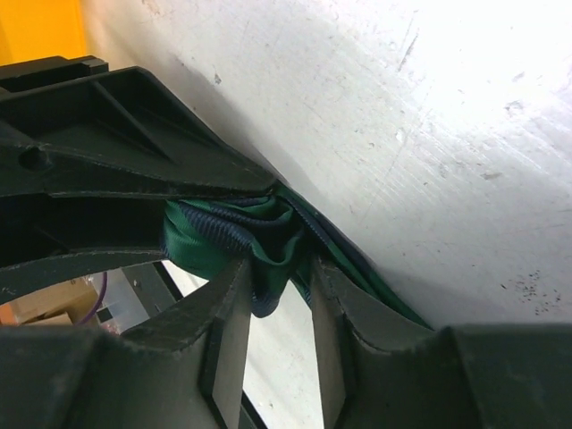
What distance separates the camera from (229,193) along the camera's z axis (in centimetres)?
14.5

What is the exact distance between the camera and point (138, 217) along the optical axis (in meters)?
0.17

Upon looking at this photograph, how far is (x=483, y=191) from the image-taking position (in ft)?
0.30

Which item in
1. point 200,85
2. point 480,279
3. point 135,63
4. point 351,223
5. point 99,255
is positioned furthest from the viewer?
point 135,63

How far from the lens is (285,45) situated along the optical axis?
127 millimetres

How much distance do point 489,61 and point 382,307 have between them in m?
0.06

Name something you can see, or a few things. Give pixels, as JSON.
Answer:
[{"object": "tie", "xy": [218, 234]}]

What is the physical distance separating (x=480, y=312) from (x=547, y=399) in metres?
0.08

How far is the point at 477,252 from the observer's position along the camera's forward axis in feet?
0.33

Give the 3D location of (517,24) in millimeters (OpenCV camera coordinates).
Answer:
(45, -37, 74)

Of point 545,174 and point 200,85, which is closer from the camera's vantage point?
point 545,174

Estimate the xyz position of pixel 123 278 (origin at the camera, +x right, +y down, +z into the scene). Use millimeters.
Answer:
(-217, 85, 520)

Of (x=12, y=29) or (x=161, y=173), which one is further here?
(x=12, y=29)

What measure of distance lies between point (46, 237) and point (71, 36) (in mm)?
197

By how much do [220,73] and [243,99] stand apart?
1.8cm

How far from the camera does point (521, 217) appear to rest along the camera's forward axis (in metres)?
0.09

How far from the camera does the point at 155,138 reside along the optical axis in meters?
0.15

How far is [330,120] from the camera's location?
12.4 cm
